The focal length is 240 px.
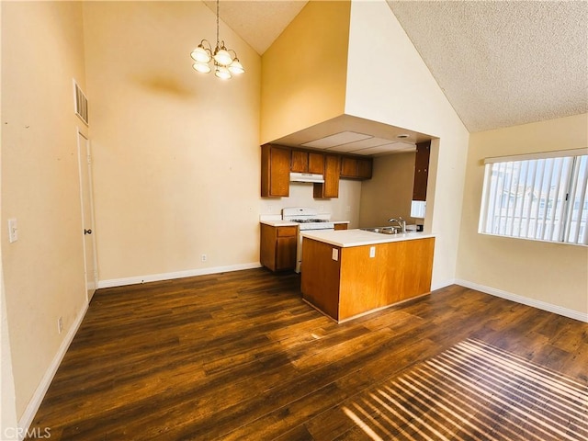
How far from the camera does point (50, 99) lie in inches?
79.4

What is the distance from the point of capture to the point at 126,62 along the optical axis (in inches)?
132

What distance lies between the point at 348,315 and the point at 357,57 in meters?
2.77

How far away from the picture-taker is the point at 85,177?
304 cm

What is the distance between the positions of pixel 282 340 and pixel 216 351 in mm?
620

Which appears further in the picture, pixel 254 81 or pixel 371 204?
pixel 371 204

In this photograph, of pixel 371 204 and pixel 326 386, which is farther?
pixel 371 204

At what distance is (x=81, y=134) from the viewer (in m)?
2.88

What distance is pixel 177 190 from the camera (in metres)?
3.86

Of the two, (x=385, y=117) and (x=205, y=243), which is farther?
(x=205, y=243)

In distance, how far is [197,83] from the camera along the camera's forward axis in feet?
12.6

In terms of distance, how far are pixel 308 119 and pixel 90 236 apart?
3.18 m

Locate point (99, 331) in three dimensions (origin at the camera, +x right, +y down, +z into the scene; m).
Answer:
(-1.97, 1.12, 2.47)

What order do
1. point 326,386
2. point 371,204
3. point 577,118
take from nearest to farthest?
point 326,386
point 577,118
point 371,204

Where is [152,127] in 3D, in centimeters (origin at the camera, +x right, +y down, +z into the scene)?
(-209, -137, 359)

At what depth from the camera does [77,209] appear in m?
2.65

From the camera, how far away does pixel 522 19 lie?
2.27m

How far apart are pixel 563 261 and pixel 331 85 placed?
11.7ft

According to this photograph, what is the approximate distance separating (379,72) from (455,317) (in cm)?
300

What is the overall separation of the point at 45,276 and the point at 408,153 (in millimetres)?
5654

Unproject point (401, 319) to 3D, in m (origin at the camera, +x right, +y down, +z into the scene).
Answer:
(1.28, 1.17, 2.89)

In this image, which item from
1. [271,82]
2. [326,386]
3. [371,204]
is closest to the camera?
[326,386]

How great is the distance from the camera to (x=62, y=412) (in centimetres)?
156
